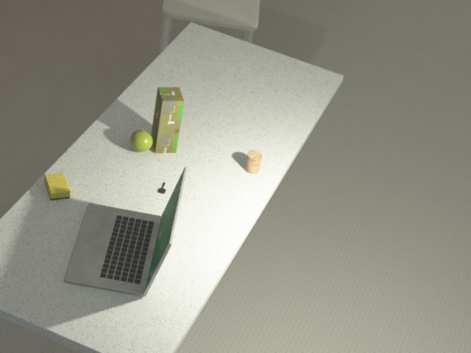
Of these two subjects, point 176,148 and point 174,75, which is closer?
point 176,148

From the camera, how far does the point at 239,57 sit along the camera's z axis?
12.245 feet

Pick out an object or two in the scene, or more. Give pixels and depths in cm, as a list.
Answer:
- cylinder [253,162]: 315.9 cm
- sponge [57,186]: 294.0 cm

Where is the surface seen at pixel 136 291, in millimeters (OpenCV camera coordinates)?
(-268, 312, 2683)

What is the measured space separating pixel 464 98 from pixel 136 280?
2.883m

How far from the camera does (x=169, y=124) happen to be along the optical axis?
3.129 meters

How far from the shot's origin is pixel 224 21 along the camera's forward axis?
14.423 feet

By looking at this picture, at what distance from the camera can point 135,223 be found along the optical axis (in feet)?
9.502

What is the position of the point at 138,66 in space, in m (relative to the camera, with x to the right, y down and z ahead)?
(-0.473, -0.538, 4.844)

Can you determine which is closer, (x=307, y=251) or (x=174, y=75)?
(x=174, y=75)

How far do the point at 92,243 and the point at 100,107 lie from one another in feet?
5.929

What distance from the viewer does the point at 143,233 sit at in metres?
2.866

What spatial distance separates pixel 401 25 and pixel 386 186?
1.530 m

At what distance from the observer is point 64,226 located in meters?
2.852

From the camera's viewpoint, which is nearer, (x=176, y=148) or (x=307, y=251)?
(x=176, y=148)

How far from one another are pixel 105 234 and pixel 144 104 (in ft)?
2.293

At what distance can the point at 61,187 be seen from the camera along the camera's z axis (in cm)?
293.8

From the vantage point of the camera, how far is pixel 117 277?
8.893 feet
